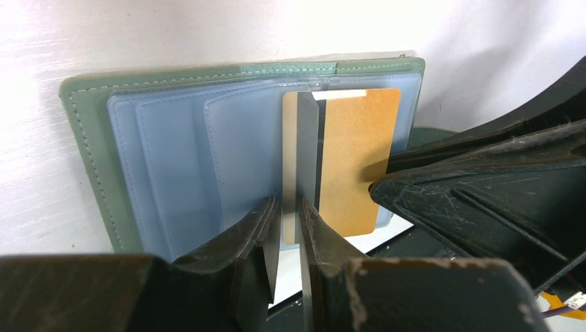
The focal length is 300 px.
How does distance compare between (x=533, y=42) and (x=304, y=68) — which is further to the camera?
(x=533, y=42)

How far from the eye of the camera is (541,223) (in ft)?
0.412

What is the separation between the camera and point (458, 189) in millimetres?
130

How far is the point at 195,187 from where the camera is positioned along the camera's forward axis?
12.7 cm

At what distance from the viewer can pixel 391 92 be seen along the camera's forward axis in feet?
0.448

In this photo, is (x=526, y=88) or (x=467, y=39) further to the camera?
(x=526, y=88)

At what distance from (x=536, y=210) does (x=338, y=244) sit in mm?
97

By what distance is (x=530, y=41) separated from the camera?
0.211m

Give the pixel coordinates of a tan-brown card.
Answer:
(356,160)

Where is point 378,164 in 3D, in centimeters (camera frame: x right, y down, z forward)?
(4.2, -0.2, 15.4)

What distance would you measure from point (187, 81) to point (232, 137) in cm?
2.8

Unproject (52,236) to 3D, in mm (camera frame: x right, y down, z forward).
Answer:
(-91, 25, 111)

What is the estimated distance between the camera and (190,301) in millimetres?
47

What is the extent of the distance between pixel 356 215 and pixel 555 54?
0.220 meters

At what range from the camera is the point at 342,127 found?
0.139m

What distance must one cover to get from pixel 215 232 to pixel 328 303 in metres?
0.105

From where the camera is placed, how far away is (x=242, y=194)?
141mm

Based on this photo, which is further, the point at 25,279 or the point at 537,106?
the point at 537,106
